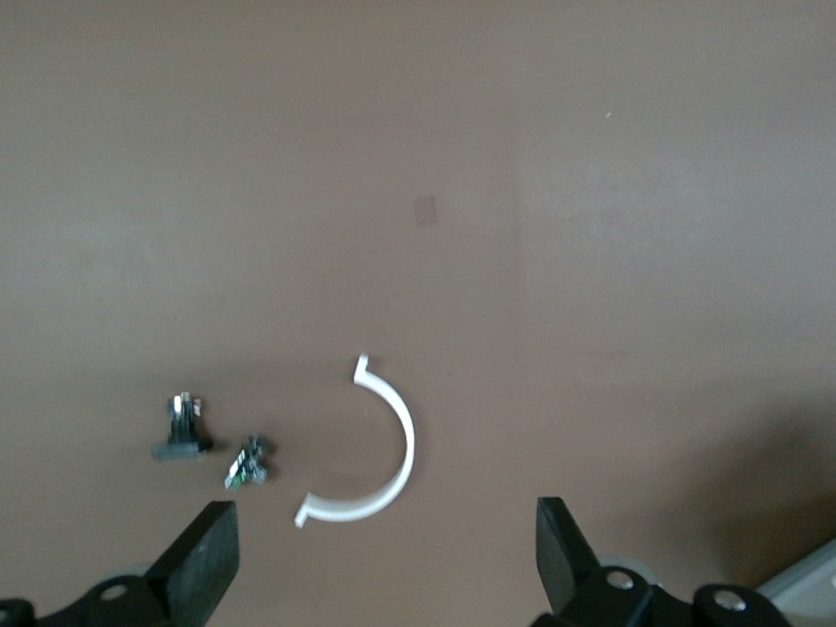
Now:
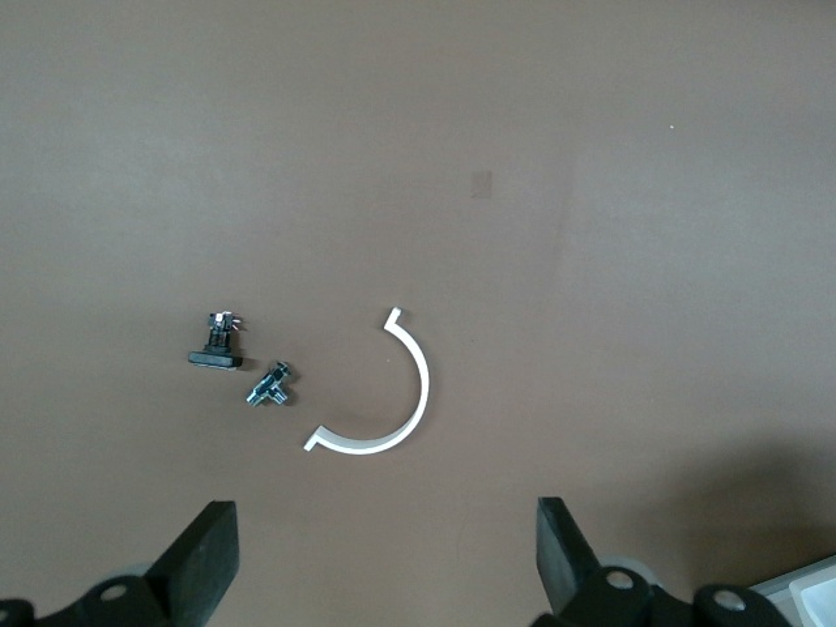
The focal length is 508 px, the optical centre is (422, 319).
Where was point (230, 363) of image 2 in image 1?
[199, 448]
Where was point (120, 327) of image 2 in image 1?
[72, 434]
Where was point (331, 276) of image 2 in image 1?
[287, 336]
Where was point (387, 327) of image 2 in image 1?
[357, 377]
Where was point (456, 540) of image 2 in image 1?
[475, 584]
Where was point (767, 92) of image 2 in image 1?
[695, 62]
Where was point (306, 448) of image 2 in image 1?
[297, 523]
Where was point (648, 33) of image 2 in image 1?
[564, 25]
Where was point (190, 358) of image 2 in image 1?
[154, 453]
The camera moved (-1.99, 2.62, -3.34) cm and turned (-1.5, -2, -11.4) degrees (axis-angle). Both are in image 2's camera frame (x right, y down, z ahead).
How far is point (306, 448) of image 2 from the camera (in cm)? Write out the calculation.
Match in image 1: (297, 523)
Lens distortion: small
Corrected for the turn = (297, 523) rotated by (1.5, 2, 11.4) degrees = (281, 480)
Parallax in y = 480 - 448 = 32 px
Pixels from centre = 480 - 319 = 161 px
Depth = (focal length * move down - pixels from centre * move ahead) / parallax = (508 * 2.62 - 161 * (-3.34)) / 32 = (1330.96 - (-537.74)) / 32 = 1868.7 / 32 = 58.4 cm
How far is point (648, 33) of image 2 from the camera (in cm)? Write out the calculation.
Match in image 1: (564, 25)
Lens distortion: small
Corrected for the turn = (564, 25) rotated by (1.5, 2, 11.4) degrees = (644, 40)
Parallax in y = 40 - 33 = 7 px, too small to triangulate
Depth: about 53.1 cm
